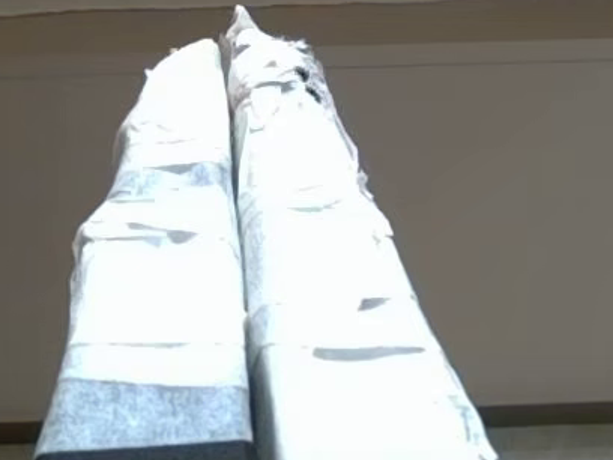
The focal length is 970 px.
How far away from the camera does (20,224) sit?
567 mm

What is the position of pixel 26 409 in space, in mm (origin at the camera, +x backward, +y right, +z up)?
(-711, -209, -133)

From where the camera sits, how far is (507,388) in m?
0.757

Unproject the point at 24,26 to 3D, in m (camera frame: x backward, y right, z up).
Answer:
(-0.494, -0.151, 0.108)

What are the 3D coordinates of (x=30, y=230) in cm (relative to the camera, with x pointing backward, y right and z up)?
(-57.0, -16.7, -0.1)

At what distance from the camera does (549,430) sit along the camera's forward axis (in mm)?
809

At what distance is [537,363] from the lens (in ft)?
2.410

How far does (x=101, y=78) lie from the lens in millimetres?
497

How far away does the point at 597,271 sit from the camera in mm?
667

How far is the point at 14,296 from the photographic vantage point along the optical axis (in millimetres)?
613

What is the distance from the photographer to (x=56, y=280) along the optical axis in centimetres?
60.6

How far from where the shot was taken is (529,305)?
2.248 ft
